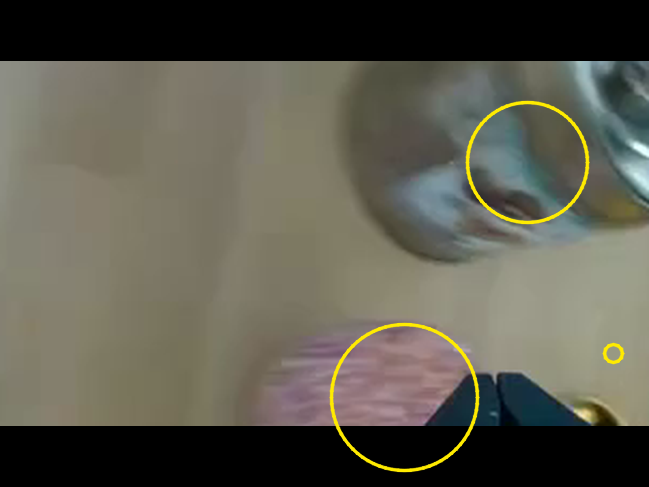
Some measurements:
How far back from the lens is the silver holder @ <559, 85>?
about 0.157m

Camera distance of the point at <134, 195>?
about 0.339m

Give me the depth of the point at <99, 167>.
about 0.334m

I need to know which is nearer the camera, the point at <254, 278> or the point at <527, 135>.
the point at <527, 135>

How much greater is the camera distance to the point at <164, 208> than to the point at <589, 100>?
about 0.192m

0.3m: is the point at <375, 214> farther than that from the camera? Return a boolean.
false

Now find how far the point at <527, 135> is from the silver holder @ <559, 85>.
about 0.016m

